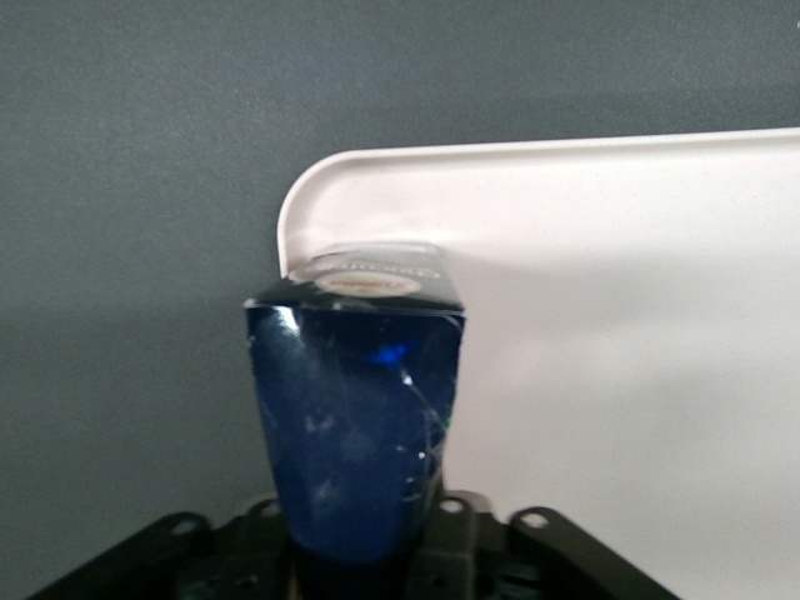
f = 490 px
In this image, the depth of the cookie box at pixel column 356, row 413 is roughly 83 mm.
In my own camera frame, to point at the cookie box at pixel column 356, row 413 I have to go up.
